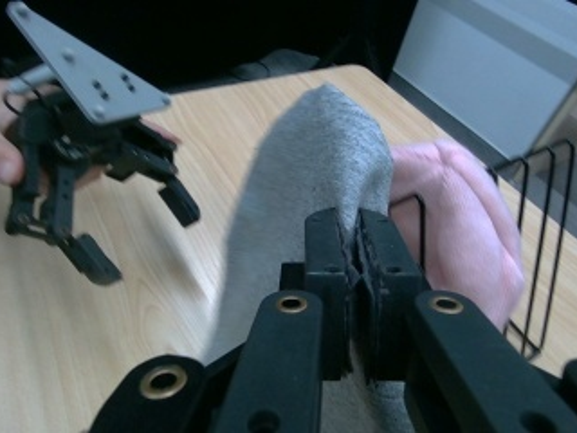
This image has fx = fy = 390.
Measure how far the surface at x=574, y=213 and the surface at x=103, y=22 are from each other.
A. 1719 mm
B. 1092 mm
A

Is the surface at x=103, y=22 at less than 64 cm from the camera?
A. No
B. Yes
A

